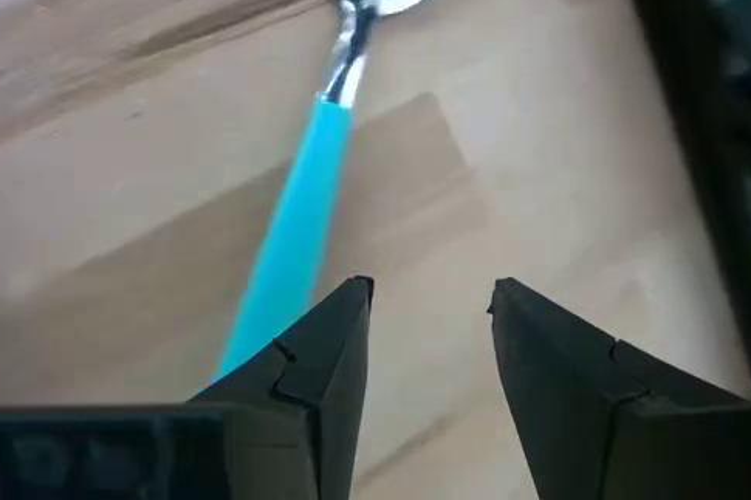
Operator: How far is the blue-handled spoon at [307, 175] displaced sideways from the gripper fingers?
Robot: 34 millimeters left
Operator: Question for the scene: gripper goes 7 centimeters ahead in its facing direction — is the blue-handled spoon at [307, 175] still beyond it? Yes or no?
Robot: No
